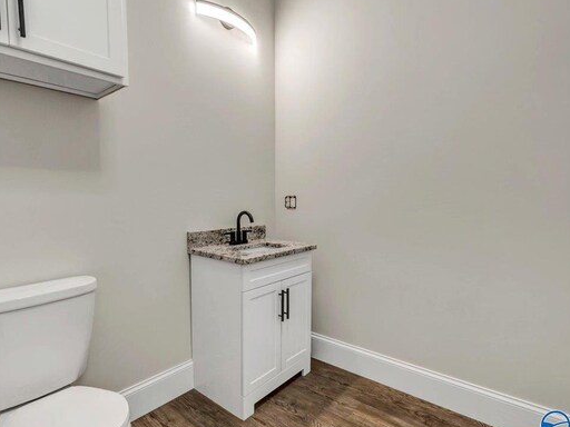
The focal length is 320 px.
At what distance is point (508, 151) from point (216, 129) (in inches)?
66.8

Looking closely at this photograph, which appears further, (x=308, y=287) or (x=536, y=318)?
(x=308, y=287)

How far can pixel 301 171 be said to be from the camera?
2447 mm

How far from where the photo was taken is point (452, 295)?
5.85ft

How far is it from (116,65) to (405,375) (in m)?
2.23

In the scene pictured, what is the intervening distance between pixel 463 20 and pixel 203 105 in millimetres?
1563

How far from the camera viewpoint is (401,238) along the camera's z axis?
1960mm

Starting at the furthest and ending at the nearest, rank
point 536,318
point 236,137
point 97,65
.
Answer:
point 236,137, point 536,318, point 97,65

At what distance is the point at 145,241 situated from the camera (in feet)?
5.92

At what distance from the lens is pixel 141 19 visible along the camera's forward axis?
5.76ft

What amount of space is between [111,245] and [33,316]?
47 centimetres

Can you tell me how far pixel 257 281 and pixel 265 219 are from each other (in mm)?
848

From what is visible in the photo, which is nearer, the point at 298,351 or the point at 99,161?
the point at 99,161

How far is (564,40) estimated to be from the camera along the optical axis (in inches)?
55.8

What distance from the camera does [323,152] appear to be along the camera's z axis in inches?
90.8

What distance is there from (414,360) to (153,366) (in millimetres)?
1546

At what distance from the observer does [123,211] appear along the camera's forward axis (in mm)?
1717

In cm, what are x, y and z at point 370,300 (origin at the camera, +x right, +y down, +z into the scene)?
(57, 58, 212)

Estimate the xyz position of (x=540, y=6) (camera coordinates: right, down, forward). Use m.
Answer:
(1.21, -0.98, 1.47)

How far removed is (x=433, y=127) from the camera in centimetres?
181

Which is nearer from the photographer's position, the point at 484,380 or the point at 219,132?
the point at 484,380

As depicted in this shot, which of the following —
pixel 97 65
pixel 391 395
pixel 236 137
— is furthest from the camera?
pixel 236 137

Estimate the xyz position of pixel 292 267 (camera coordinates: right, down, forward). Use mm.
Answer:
(50, 339, 2007)
